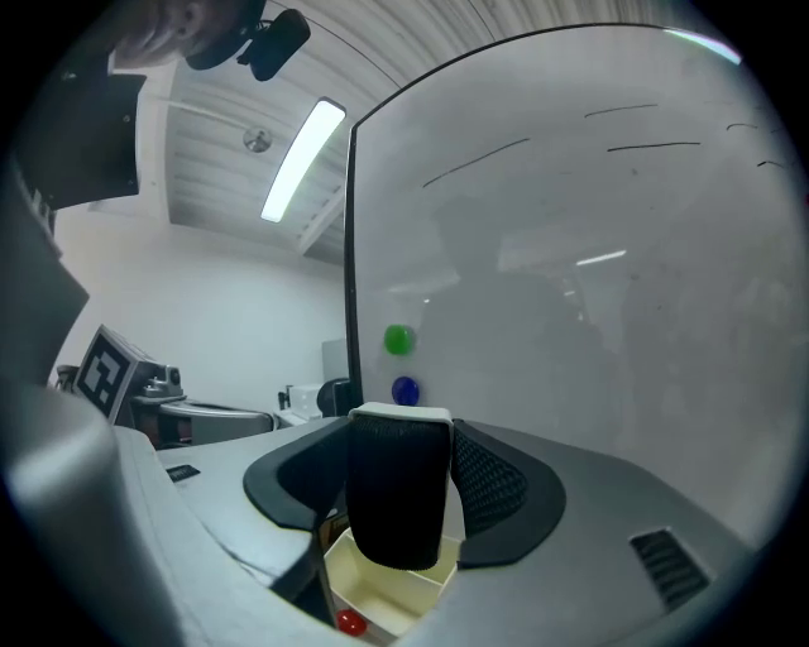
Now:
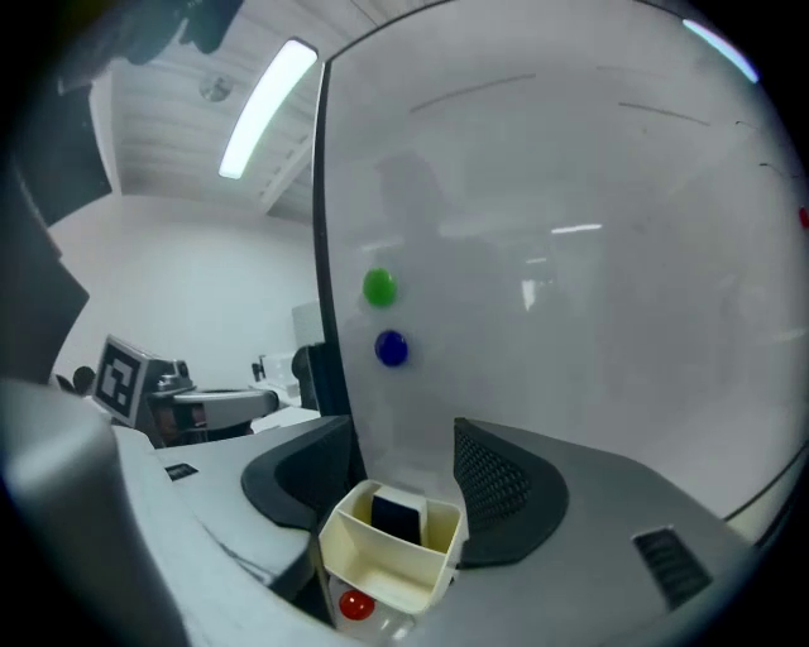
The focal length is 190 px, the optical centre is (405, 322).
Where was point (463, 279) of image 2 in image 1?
[466, 334]
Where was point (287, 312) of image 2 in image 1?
[316, 346]
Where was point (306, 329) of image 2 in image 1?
[333, 364]
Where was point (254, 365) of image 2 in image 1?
[280, 394]
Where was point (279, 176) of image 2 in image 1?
[316, 221]
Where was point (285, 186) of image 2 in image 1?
[321, 231]
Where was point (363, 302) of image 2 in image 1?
[384, 349]
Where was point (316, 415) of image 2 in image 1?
hidden
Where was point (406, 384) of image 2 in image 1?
hidden
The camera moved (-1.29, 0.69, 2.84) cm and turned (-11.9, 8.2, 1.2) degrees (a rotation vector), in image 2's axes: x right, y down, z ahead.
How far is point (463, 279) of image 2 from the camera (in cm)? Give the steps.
Match in image 1: (466, 334)
Lens distortion: small
With the camera's turn undone = (466, 334) rotated by (11.9, -8.2, -1.2) degrees = (437, 294)
Shift in x = 437 - 463 = -26 px
Pixels from centre = 437 - 405 = 32 px
Depth = (focal length * move right - pixels from centre * move ahead) / shift = (190 * (-1.29) - 32 * 2.84) / (-26) = (-245.1 - 90.88) / (-26) = -335.98 / (-26) = 12.9 cm
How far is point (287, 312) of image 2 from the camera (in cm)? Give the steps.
Match in image 1: (316, 346)
Lens distortion: too large to triangulate
Estimated depth ~ 216.1 cm
